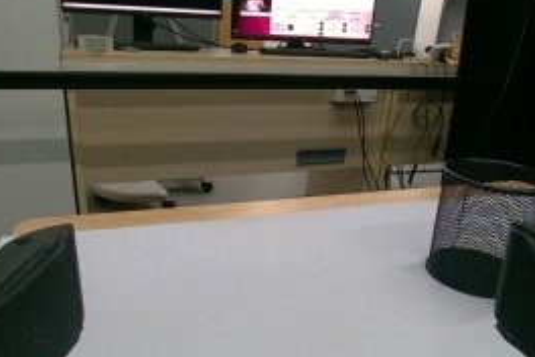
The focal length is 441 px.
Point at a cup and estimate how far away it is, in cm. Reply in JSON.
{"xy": [487, 221], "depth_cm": 35.0}
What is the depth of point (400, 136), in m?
1.781
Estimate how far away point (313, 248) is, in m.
0.444
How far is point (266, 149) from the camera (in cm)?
163.5
